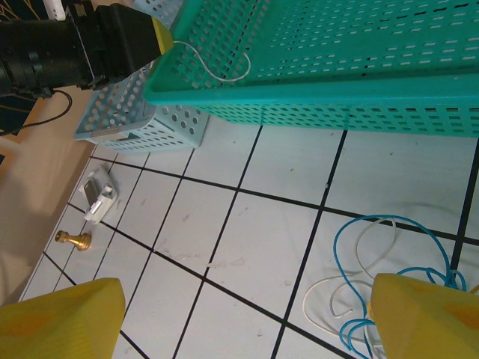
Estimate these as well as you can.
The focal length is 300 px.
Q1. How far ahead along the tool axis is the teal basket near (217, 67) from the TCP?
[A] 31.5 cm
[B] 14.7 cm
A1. [A]

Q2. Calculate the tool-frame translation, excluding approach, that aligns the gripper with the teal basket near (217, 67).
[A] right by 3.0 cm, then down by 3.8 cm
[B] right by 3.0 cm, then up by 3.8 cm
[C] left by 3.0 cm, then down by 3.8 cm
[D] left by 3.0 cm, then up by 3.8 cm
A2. [D]

